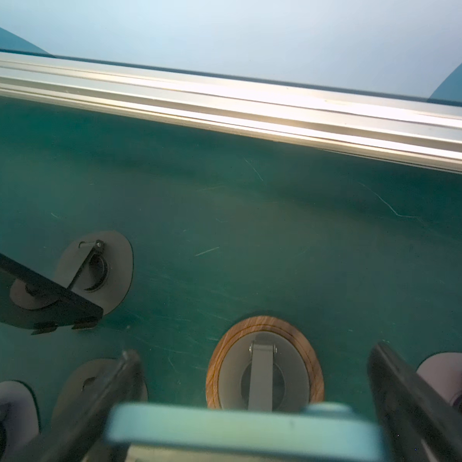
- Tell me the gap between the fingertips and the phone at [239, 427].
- 3.9 centimeters
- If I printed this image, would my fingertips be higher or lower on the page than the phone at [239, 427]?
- higher
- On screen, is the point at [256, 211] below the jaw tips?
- no
